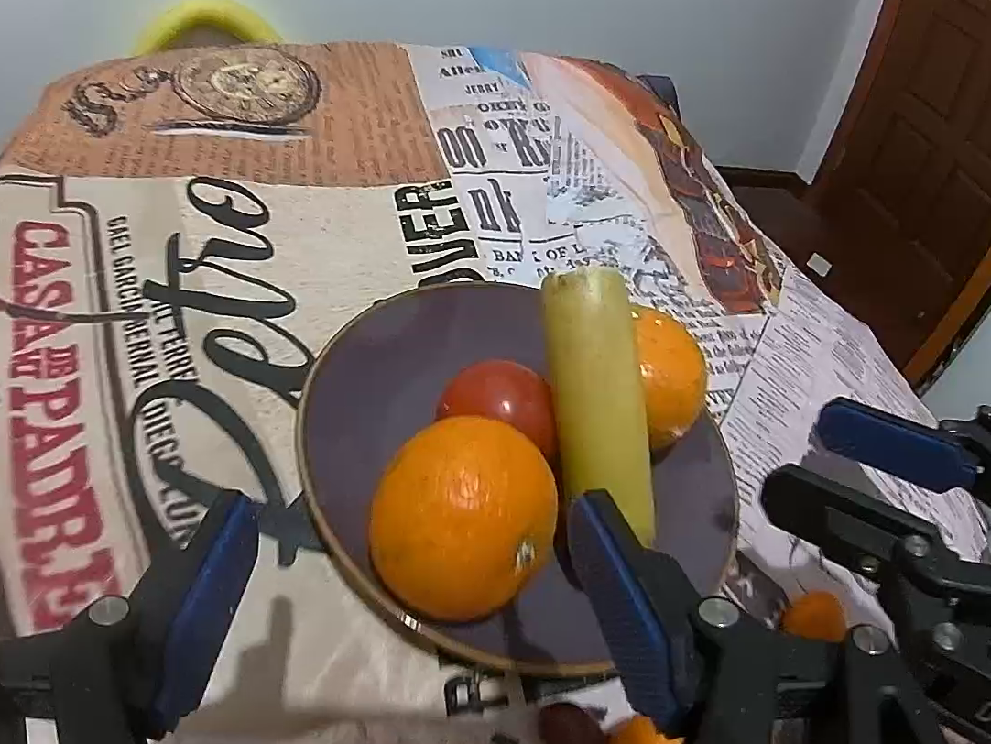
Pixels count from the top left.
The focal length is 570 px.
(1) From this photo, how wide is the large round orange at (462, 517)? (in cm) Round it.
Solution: 6 centimeters.
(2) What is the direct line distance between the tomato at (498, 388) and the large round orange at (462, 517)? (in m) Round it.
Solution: 0.07 meters.
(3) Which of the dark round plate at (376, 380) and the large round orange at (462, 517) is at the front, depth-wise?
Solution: The large round orange.
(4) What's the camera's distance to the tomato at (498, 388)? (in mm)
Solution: 206 millimeters.
